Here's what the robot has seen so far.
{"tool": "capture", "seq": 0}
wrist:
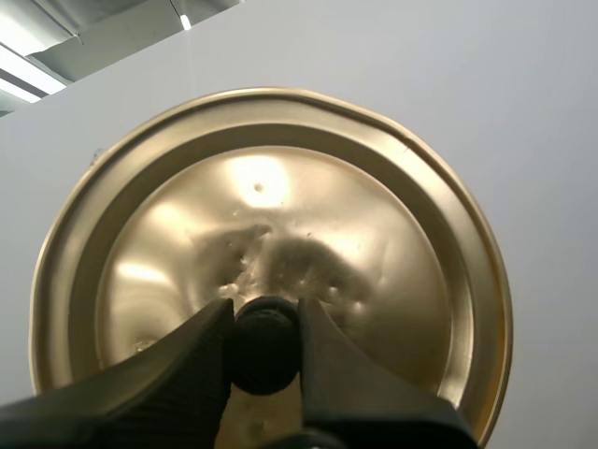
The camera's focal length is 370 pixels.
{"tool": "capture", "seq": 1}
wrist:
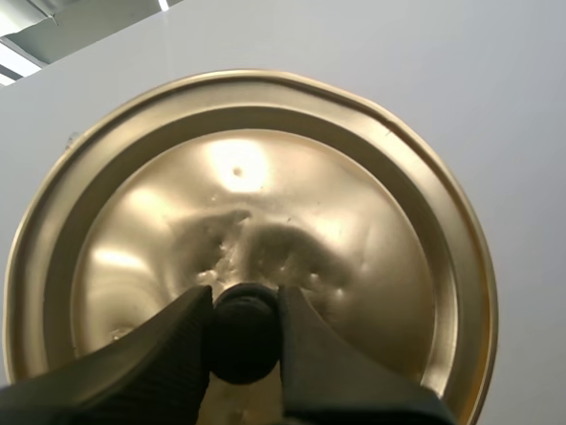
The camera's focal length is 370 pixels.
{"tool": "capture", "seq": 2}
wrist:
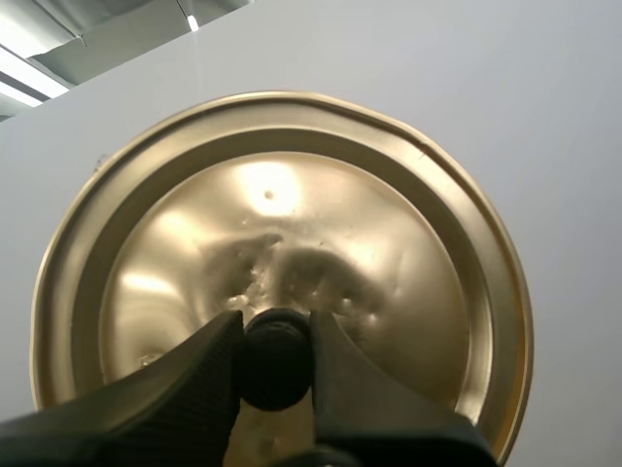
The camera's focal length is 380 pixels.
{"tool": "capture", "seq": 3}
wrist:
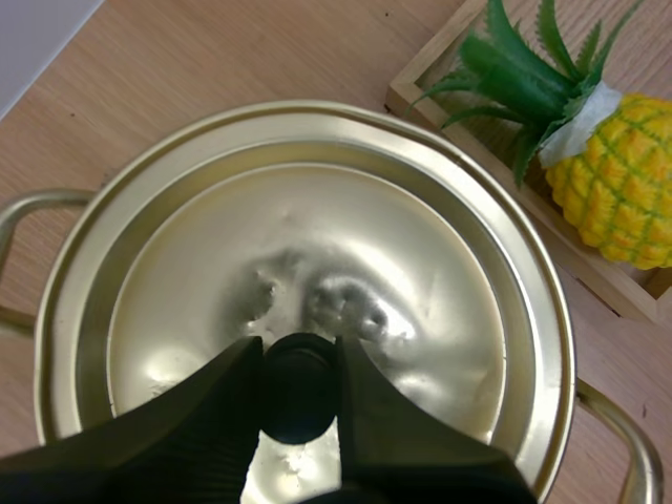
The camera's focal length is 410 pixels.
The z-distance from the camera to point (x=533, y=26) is 196mm.
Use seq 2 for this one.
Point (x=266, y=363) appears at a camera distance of 118mm.
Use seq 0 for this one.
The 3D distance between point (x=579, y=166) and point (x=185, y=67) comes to 344mm.
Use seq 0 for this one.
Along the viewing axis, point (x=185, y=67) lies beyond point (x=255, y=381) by 196mm.
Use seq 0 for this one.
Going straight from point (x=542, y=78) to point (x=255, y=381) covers 339mm.
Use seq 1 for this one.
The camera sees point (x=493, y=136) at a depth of 303mm.
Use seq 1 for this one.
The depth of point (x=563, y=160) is 302mm.
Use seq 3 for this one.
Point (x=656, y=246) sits 149mm from the camera.
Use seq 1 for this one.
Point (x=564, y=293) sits 300mm from the camera.
